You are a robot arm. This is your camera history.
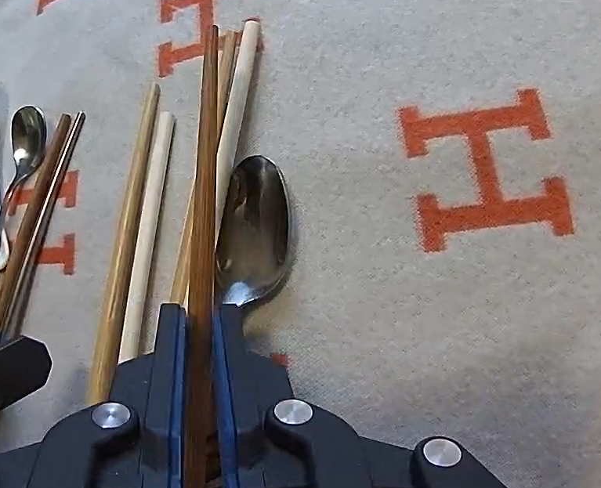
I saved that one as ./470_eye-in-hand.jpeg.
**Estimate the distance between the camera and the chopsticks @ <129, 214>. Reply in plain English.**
I'd say 16.5 centimetres.

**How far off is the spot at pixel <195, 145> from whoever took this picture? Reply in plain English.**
Roughly 16.5 centimetres from the viewpoint.

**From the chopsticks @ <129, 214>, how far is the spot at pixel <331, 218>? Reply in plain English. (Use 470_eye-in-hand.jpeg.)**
Best guess: 7.4 centimetres.

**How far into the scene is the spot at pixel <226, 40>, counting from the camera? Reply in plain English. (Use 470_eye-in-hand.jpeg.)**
Approximately 16.8 centimetres.

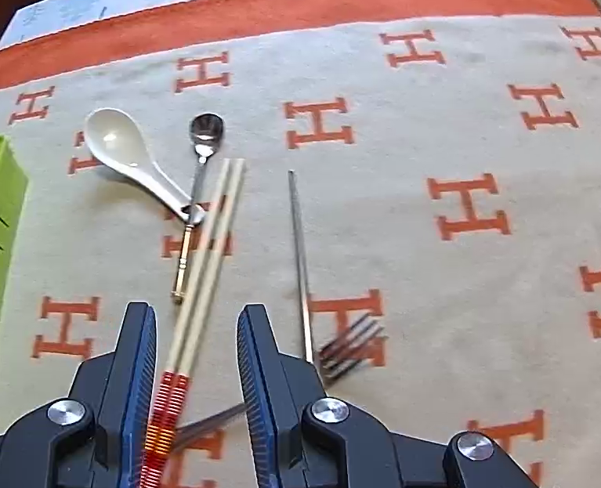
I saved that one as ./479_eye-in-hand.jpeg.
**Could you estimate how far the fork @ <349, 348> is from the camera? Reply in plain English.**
About 26.3 centimetres.

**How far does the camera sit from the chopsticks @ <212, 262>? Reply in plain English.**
About 29.4 centimetres.

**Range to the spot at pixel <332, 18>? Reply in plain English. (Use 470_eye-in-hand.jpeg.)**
Its depth is about 15.6 centimetres.

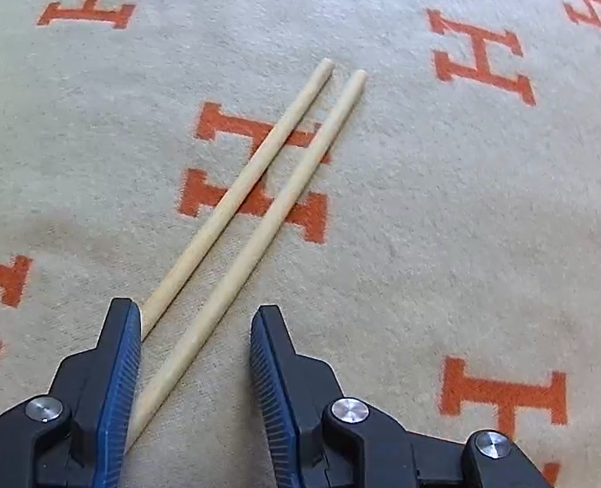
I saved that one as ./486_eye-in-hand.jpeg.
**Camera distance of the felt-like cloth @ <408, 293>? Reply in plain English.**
Approximately 14.3 centimetres.

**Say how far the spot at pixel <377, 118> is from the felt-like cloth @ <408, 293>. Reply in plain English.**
My estimate is 6.4 centimetres.

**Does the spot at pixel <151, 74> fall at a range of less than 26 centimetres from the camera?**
yes

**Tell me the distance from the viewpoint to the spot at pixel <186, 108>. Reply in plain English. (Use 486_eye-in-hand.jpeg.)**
16.2 centimetres, roughly.

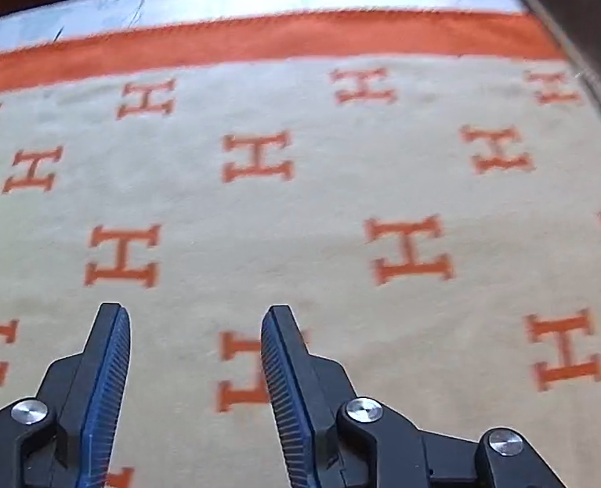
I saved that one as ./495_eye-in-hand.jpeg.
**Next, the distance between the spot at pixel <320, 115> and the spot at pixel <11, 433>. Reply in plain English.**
About 31.6 centimetres apart.

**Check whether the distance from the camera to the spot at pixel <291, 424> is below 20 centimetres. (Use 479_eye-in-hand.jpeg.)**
yes

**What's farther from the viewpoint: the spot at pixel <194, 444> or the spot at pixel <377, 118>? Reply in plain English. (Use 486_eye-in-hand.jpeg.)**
I'd go with the spot at pixel <377, 118>.

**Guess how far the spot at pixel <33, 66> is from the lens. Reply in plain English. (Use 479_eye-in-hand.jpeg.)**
Roughly 42.5 centimetres.

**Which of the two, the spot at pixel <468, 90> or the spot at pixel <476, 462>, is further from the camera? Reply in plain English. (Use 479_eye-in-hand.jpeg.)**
The farther one is the spot at pixel <468, 90>.

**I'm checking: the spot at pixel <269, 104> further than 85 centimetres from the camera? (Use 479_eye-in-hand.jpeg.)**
no

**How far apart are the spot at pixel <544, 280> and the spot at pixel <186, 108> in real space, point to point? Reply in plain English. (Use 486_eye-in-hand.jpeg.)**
They're about 13.9 centimetres apart.

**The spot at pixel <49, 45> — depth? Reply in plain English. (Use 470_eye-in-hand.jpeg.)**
I'd say 20.6 centimetres.

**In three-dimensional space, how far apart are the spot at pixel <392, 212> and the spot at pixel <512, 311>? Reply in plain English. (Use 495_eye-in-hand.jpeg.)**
That's roughly 9.8 centimetres.

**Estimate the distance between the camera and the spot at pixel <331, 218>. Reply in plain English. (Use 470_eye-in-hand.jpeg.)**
It's about 14.4 centimetres away.

